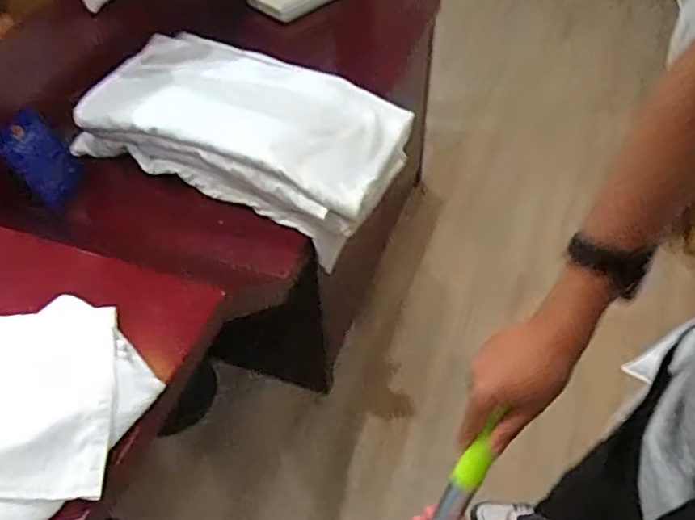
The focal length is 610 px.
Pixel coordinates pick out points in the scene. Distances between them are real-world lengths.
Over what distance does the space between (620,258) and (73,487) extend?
1.705 feet

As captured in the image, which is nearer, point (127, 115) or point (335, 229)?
point (335, 229)

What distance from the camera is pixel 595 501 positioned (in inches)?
27.02

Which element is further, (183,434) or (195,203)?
(183,434)

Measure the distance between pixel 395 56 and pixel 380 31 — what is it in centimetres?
7.8

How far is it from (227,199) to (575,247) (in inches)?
27.16

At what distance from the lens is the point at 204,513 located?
51.45 inches

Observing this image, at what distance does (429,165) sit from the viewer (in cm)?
228.3

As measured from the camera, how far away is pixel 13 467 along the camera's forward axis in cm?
54.2

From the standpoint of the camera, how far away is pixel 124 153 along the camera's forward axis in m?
1.191

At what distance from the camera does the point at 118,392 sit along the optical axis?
60.9 cm

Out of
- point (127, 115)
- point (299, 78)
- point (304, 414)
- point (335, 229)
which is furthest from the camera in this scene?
point (304, 414)

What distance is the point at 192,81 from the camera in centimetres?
114.5

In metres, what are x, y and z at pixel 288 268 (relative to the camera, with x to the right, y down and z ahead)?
(-0.094, 0.014, 0.982)

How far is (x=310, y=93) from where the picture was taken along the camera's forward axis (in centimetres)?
120.6

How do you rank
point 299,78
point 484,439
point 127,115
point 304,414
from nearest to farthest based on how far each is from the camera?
point 484,439 → point 127,115 → point 299,78 → point 304,414

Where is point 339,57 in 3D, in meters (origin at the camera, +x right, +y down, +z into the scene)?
(-0.022, -0.529, 1.605)

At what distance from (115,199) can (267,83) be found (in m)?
0.363

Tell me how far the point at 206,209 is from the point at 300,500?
2.357ft

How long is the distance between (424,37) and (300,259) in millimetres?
919

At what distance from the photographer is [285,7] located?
1500 millimetres

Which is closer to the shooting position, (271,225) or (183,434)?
(271,225)

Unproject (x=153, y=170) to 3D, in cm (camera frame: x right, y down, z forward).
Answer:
(-35.3, -16.2, 111.6)
